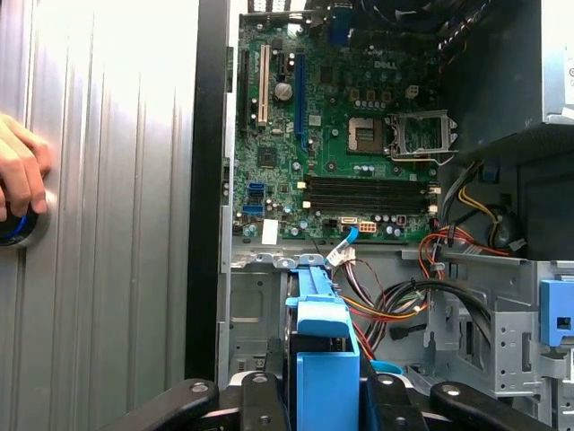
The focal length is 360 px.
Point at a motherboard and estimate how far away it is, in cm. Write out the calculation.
Position in the image: (343, 127)
Edge pixels: (340, 236), (347, 42)
Span in the image = sqrt((347 - 340)^2 + (236 - 42)^2) = 194 px
Physical span ≈ 22.2 cm
Distance from the camera = focal length * physical span / span in the image = 360 * 22.2 / 194 = 41.2 cm
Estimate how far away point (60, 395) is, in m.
0.376
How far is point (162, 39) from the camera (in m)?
0.402
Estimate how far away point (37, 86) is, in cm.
38.7
